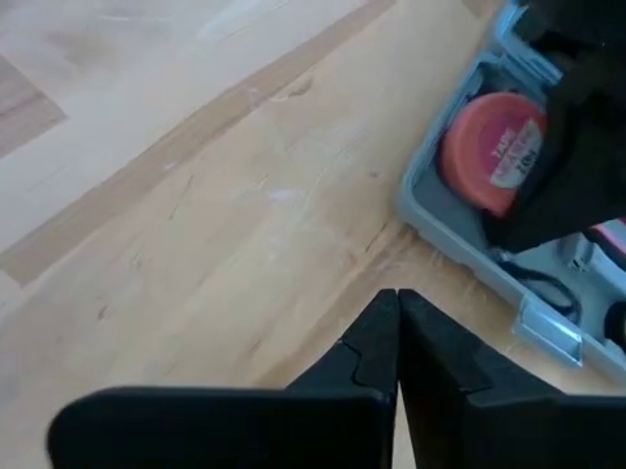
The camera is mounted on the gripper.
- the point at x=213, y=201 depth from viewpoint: 195 mm.
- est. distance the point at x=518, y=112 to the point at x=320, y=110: 102 mm.
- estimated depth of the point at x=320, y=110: 224 mm.
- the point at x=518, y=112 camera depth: 206 mm.
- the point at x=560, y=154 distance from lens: 176 mm.
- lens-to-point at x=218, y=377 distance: 175 mm.
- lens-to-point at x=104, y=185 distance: 184 mm.
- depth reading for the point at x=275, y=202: 203 mm.
